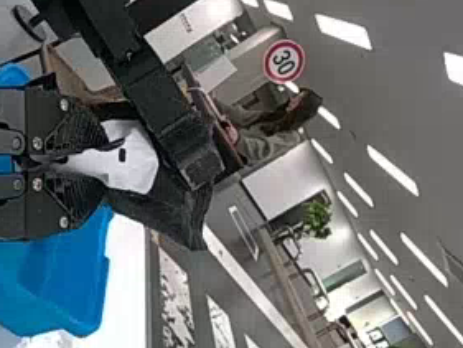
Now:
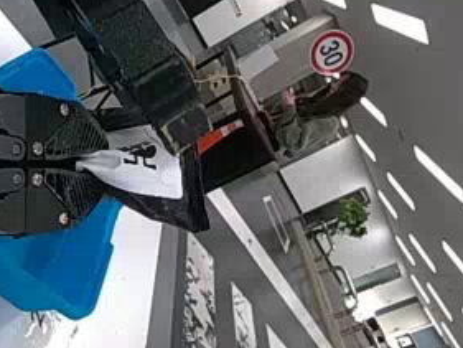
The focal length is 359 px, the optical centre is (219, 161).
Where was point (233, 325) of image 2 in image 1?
[212, 339]
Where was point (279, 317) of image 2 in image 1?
[255, 324]
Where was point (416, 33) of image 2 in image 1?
[359, 41]
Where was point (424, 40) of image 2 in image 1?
[367, 46]
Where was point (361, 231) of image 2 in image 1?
[325, 232]
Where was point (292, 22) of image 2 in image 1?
[241, 35]
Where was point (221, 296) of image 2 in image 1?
[198, 310]
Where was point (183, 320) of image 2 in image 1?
[163, 340]
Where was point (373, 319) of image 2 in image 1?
[344, 317]
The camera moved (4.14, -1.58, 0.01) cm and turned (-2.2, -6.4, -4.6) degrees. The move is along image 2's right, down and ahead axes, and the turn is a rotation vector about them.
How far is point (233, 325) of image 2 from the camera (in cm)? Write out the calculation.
In image 1: (212, 339)
Lens distortion: small
Without the rotation = (212, 339) rotated by (2.2, 6.4, 4.6) degrees = (238, 323)
Shift in x = 238 - 233 = 5 px, too small to triangulate
Depth by eye ≈ 275.7 cm
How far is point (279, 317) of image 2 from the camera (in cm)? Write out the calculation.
In image 1: (255, 324)
Lens distortion: small
Without the rotation = (255, 324) rotated by (2.2, 6.4, 4.6) degrees = (282, 314)
Shift in x = 282 - 279 = 3 px, too small to triangulate
Depth by eye ≈ 389.3 cm
